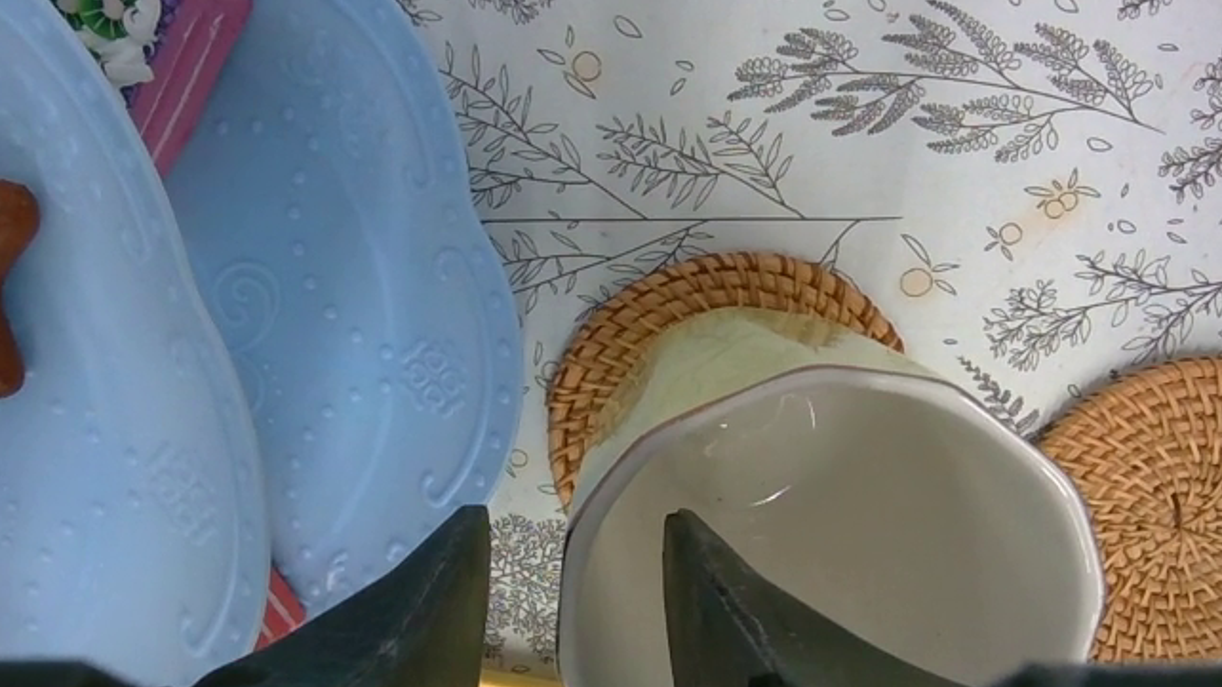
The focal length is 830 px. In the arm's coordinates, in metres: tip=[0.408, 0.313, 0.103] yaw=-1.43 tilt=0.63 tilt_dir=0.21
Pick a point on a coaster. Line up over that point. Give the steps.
Coaster: pixel (1209, 453)
Spot straight below the gripper: (596, 411)
Gap right in the image ≈ 0.175 m
Gap up in the image ≈ -0.012 m
Image right, in the arm's axes = (cos(yaw), sin(yaw)) = (cos(-1.43), sin(-1.43)) = (0.140, -0.990)
Image up, in the arm's axes = (-sin(yaw), cos(yaw)) = (0.990, 0.140)
Move = gap right * image right + gap up * image up = 0.175 * (0.140, -0.990) + (-0.012) * (0.990, 0.140) = (0.013, -0.175) m
New position = tip + move = (0.408, 0.313) + (0.013, -0.175) = (0.421, 0.138) m
Distance to move = sqrt(0.013^2 + (-0.175)^2) = 0.175 m
Lined up already (within 0.02 m)? 0.175 >= 0.02, so no
